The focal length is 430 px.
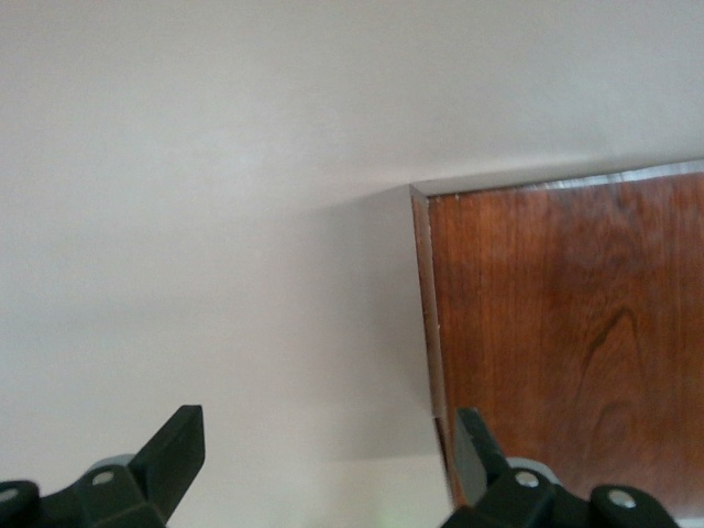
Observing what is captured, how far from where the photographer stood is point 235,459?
674 millimetres

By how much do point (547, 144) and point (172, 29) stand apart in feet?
1.621

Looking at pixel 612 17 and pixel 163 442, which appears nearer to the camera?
pixel 163 442

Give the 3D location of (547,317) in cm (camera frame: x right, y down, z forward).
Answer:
(16.5, 4.2, 36.6)

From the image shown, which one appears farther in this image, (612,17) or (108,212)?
(108,212)

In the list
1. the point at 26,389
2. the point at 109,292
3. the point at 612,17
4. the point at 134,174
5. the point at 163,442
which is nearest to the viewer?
the point at 163,442

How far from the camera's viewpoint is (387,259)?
1.912 feet

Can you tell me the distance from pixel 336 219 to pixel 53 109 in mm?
403

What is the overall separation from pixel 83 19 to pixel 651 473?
813mm

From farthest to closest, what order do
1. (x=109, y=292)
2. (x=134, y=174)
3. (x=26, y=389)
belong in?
1. (x=26, y=389)
2. (x=109, y=292)
3. (x=134, y=174)

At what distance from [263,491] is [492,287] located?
1.778 ft

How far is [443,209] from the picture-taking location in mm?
349

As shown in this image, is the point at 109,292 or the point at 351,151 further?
the point at 109,292

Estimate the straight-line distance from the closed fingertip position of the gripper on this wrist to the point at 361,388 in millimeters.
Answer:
481

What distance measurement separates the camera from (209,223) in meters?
0.586

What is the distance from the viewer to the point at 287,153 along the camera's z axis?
0.558 metres

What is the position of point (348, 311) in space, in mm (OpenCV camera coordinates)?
(-10, 61, 604)

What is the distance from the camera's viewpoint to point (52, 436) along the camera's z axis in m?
0.684

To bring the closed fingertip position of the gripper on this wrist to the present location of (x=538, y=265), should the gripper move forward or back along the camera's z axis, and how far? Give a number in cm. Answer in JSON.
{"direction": "forward", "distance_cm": 19.1}

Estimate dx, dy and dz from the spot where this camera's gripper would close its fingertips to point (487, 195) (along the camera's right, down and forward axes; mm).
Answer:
(117, -122, 180)

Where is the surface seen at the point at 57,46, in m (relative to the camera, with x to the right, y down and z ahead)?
(-0.382, -0.285, 0.543)

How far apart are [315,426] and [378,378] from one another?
127 millimetres

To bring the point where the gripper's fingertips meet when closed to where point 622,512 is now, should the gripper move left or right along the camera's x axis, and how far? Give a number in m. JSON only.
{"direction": "right", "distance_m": 0.068}

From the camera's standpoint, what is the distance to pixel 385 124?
54.3 cm

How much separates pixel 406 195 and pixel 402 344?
211mm

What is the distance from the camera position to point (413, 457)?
653 millimetres

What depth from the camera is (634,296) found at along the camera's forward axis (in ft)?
1.170
